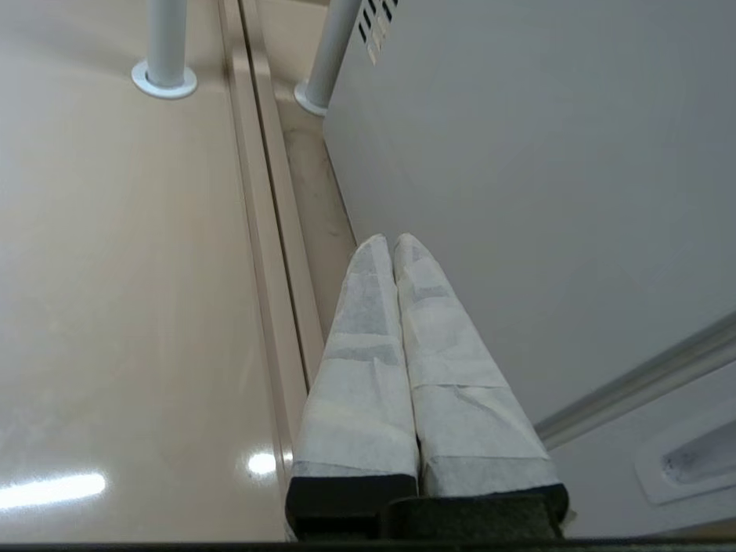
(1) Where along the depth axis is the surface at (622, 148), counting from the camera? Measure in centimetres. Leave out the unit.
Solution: 19.5
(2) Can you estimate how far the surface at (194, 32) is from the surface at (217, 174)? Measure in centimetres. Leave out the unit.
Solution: 21.1
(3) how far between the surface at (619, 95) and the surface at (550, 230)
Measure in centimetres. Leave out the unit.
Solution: 6.0
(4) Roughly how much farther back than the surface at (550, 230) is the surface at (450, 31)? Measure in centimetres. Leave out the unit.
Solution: 6.7
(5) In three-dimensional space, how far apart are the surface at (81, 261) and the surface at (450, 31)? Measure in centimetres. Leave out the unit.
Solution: 29.2
